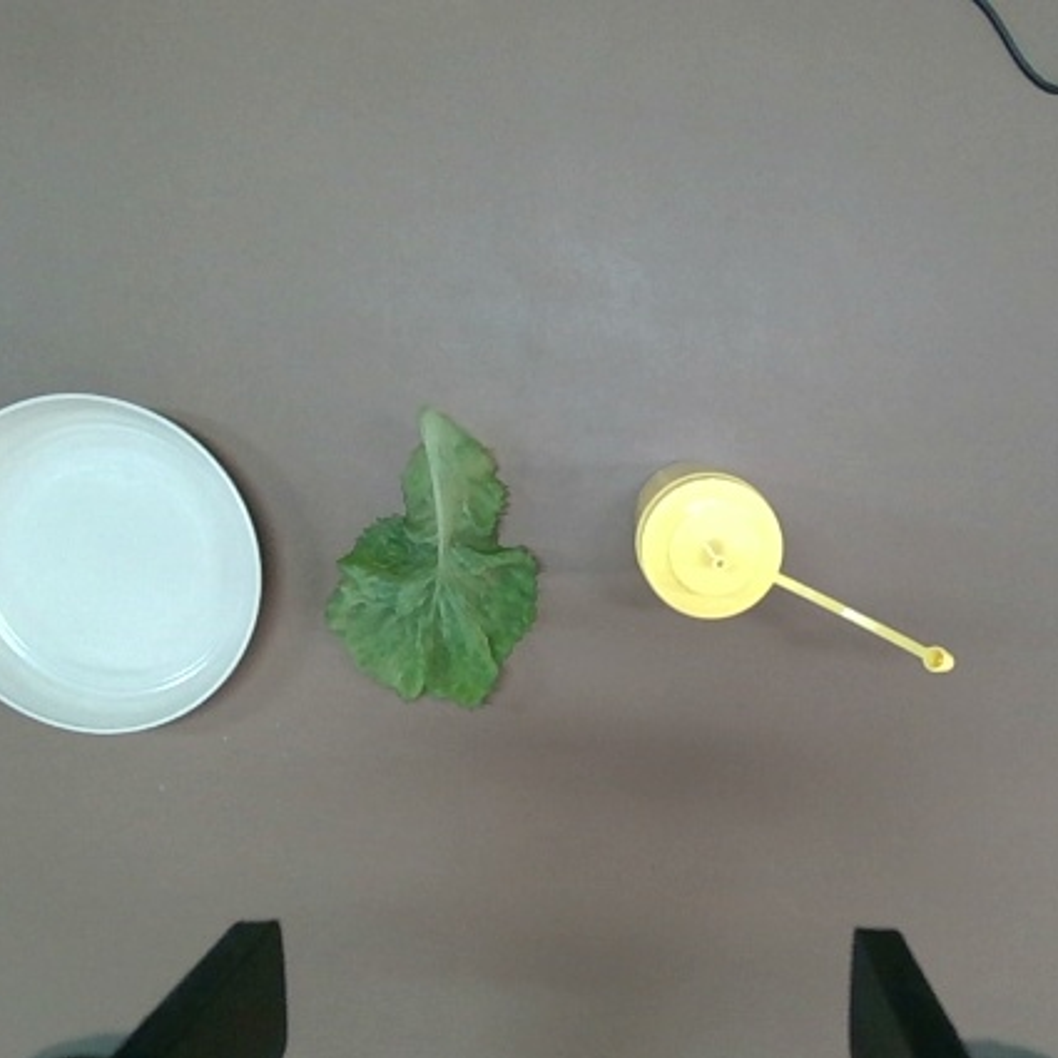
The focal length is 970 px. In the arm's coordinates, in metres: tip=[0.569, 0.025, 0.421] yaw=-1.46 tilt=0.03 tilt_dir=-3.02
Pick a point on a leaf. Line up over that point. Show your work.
Leaf: pixel (431, 603)
Spot straight below the gripper: (615, 600)
Gap right in the picture ≈ -0.107 m
Gap up in the picture ≈ 0.002 m
Picture right, in the arm's axes = (cos(yaw), sin(yaw)) = (cos(-1.46), sin(-1.46)) = (0.111, -0.994)
Picture up, in the arm's axes = (-sin(yaw), cos(yaw)) = (0.994, 0.111)
Move = gap right · picture right + gap up · picture up = -0.107 · (0.111, -0.994) + 0.002 · (0.994, 0.111) = (-0.010, 0.107) m
Target = tip + move = (0.569, 0.025) + (-0.010, 0.107) = (0.559, 0.132) m
Distance to move = √((-0.010)² + 0.107²) = 0.107 m
Lined up to begin with (within 0.02 m)? 0.107 ≥ 0.02, so no
